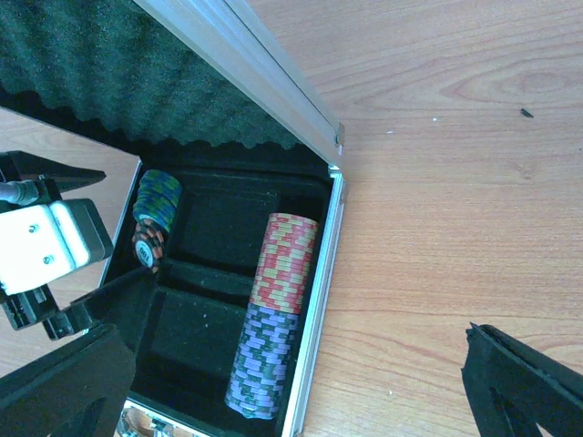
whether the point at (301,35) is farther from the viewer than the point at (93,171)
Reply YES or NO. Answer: YES
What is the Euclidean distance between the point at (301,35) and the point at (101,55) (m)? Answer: 0.24 m
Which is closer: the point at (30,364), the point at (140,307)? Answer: The point at (30,364)
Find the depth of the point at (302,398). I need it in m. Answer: 0.24 m
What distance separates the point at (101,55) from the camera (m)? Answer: 0.17 m
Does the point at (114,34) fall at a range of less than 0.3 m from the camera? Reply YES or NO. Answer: YES
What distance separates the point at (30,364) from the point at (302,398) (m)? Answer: 0.21 m
